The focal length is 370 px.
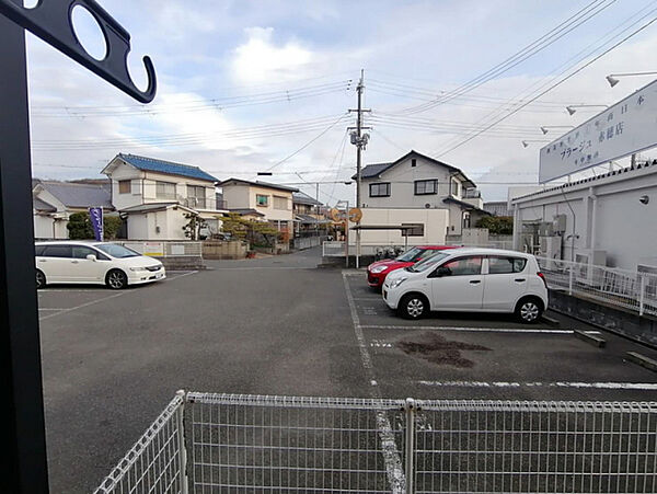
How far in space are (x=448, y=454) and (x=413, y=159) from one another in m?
26.2

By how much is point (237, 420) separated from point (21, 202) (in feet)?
9.16

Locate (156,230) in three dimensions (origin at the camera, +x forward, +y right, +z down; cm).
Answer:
(2272, -1053, -100)

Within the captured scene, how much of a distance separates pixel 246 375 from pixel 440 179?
24.9 metres

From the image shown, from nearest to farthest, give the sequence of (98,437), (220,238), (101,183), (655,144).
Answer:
(98,437), (655,144), (220,238), (101,183)

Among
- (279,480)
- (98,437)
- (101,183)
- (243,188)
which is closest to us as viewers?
(279,480)

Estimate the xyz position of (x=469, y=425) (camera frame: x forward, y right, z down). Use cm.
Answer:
(310, 117, 149)

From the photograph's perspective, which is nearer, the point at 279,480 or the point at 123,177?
the point at 279,480

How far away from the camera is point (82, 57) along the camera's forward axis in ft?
3.35

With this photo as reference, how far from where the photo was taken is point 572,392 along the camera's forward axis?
4082 millimetres

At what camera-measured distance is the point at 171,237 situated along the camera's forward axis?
23.0 meters

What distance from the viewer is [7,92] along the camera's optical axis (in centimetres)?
94

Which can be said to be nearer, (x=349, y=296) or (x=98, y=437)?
(x=98, y=437)

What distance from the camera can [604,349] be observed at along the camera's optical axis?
560cm

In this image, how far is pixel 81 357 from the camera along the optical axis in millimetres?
5125

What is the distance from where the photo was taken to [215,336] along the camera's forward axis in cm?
606

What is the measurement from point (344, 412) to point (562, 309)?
6631mm

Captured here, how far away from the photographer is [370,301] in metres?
9.05

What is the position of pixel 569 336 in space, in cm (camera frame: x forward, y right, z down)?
(628, 407, 151)

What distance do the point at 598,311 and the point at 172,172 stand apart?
87.5 feet

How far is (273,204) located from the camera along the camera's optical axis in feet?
116

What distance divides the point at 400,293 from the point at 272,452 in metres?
4.69

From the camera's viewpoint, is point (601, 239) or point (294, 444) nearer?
point (294, 444)
